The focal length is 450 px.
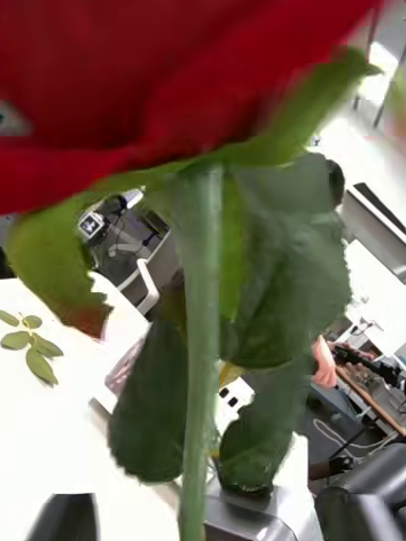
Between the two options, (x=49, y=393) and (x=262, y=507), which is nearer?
(x=262, y=507)

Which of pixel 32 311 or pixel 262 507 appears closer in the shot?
pixel 262 507

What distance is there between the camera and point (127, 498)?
0.572 m

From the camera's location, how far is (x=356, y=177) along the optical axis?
5.453 m

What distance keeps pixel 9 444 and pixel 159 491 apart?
0.229 meters

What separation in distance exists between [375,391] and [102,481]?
2.859 m

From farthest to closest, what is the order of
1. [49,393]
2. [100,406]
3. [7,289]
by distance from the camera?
[7,289], [100,406], [49,393]

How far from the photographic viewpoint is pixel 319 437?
376.9 centimetres

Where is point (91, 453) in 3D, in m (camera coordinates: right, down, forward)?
(-0.148, 0.243, 0.592)

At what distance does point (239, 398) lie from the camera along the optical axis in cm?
87.7

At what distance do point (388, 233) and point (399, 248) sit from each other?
21.9cm

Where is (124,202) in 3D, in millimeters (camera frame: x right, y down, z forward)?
(-344, -300, 2000)

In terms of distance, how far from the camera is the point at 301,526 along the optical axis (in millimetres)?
126

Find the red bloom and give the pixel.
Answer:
[174,42]

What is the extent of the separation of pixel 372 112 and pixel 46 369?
17.880 feet

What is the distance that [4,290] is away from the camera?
744 mm

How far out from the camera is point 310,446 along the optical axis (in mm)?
3465

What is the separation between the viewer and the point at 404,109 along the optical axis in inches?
182.17
